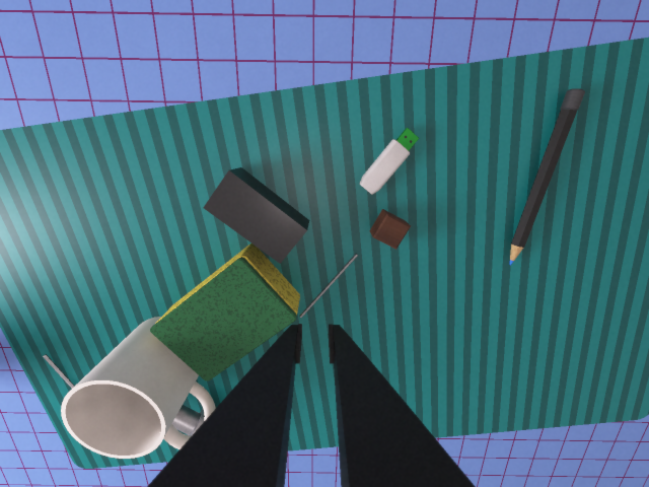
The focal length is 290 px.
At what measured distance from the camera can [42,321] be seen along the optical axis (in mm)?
275

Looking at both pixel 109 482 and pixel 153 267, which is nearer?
pixel 153 267

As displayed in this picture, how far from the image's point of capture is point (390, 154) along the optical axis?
0.717 feet

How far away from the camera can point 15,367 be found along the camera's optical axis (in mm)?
292

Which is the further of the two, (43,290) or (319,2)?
(43,290)

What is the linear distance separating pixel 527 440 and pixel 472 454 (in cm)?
6.1

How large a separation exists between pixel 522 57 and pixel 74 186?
0.35 meters

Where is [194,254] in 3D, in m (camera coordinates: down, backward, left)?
(0.009, -0.254, 0.113)

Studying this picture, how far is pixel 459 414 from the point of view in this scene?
308mm

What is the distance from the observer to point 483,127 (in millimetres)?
222

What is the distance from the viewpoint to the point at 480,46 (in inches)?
8.10

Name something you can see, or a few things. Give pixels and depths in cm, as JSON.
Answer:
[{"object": "pencil", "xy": [547, 168], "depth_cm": 22.1}, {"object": "mug", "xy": [124, 410], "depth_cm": 24.9}, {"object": "USB stick", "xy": [388, 161], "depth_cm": 22.0}, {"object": "block", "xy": [257, 214], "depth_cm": 21.0}, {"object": "sponge", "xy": [228, 314], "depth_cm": 22.7}, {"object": "cube", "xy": [389, 228], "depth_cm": 22.4}]

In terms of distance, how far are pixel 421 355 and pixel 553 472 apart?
0.754ft

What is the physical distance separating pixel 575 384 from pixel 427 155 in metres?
0.28

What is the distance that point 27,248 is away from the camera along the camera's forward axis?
253mm

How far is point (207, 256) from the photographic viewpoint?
25.5cm

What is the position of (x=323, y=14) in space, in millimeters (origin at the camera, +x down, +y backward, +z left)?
(-156, -200, 0)

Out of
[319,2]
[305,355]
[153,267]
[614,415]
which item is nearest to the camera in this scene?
[319,2]
